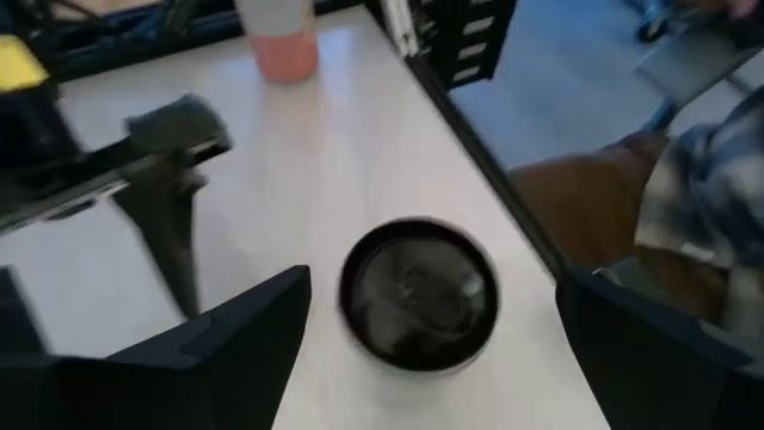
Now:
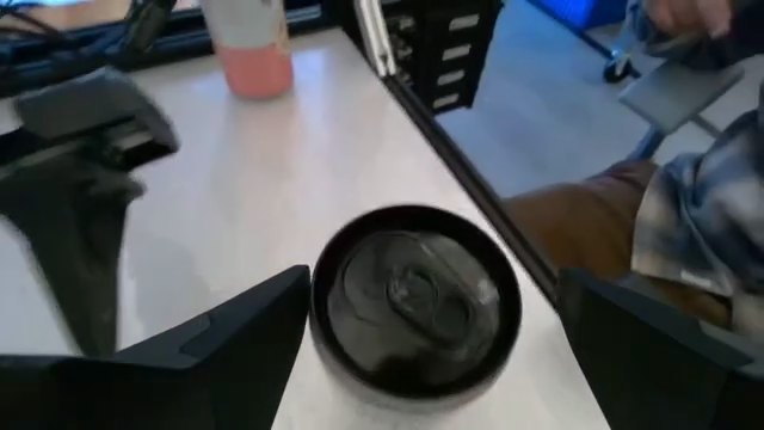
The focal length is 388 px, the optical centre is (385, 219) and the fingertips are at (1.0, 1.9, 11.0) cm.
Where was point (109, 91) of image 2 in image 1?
[194, 118]
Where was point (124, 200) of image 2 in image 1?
[193, 190]
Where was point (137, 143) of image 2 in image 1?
[205, 148]
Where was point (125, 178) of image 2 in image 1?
[193, 171]
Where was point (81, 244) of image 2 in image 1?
[173, 227]
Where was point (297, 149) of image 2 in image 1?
[324, 130]
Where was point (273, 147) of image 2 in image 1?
[302, 126]
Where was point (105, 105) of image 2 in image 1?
[192, 129]
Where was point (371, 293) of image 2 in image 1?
[384, 289]
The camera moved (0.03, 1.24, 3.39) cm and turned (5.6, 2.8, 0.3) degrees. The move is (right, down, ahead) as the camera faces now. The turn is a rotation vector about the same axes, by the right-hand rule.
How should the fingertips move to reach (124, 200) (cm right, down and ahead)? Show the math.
Match in image 1: (193, 190)
Lens distortion: small
With the camera's turn undone = (193, 190) rotated by (-5.6, -2.8, -0.3) degrees = (169, 229)
Parallax in x = 169 - 124 = 45 px
Pixels from centre = 169 - 385 = -216 px
Depth = (focal length · move right - pixels from centre · move ahead) / parallax = (388 · 0.03 - (-216) · 3.39) / 45 = (11.64 - (-732.24)) / 45 = 743.88 / 45 = 16.5 cm
Right of the camera = (x - centre x) · depth / focal length = (124 - 385) · 16.5 / 388 = -11.1 cm
Down from the camera = (y - centre y) · depth / focal length = (200 - 219) · 16.5 / 388 = -0.8 cm
From the fingertips = (right, down, depth) - fingertips = (-11.1, -0.8, 16.5) - (1.0, 1.9, 11.0) = (-12.1, -2.7, 5.5) cm
Between the fingers? no
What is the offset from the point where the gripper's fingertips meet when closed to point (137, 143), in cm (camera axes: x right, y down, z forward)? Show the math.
Match in image 1: (205, 148)
Lens distortion: small
With the camera's turn undone = (205, 148) rotated by (-5.6, -2.8, -0.3) degrees = (184, 186)
Parallax in x = 184 - 137 = 47 px
Pixels from centre = 184 - 385 = -201 px
Depth = (focal length · move right - pixels from centre · move ahead) / parallax = (388 · 0.03 - (-201) · 3.39) / 47 = (11.64 - (-681.39)) / 47 = 693.03 / 47 = 14.7 cm
Right of the camera = (x - centre x) · depth / focal length = (137 - 385) · 14.7 / 388 = -9.4 cm
Down from the camera = (y - centre y) · depth / focal length = (143 - 219) · 14.7 / 388 = -2.9 cm
From the fingertips = (right, down, depth) - fingertips = (-9.4, -2.9, 14.7) - (1.0, 1.9, 11.0) = (-10.4, -4.8, 3.7) cm
Between the fingers? no
